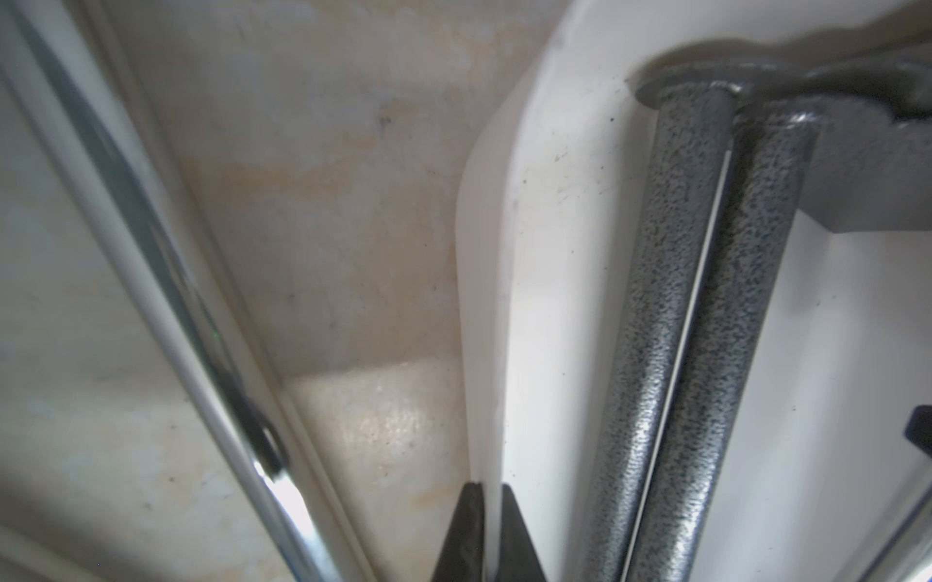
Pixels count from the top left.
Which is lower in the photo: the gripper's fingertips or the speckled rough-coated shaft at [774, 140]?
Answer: the gripper's fingertips
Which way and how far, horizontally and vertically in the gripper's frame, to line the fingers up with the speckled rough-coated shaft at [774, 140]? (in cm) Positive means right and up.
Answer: (8.3, 8.4)
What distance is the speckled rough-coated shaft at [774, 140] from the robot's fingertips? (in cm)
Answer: 12.4
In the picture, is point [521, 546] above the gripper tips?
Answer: no
